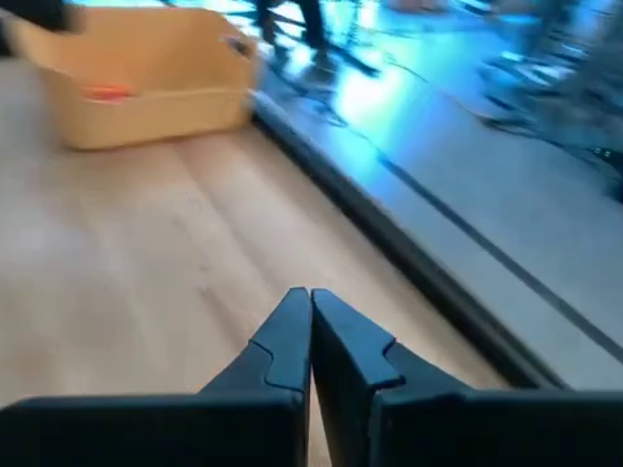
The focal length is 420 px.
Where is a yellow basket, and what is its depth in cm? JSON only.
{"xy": [169, 57], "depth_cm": 46.6}
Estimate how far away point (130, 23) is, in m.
0.427
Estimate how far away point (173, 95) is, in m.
0.358
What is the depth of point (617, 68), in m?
2.404
